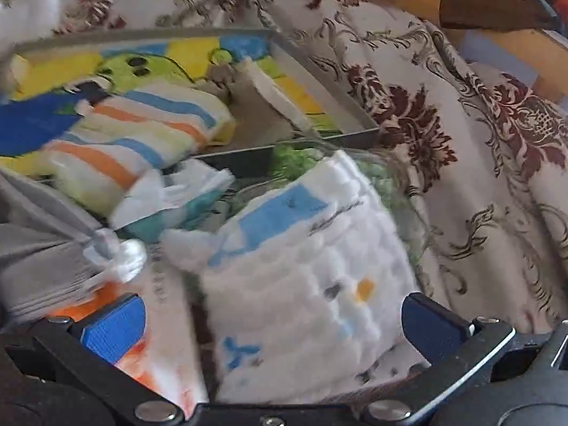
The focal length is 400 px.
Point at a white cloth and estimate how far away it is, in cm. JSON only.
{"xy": [305, 279], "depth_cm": 19.8}
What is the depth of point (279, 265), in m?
0.200
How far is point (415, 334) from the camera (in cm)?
12.2
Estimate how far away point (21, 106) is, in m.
0.340
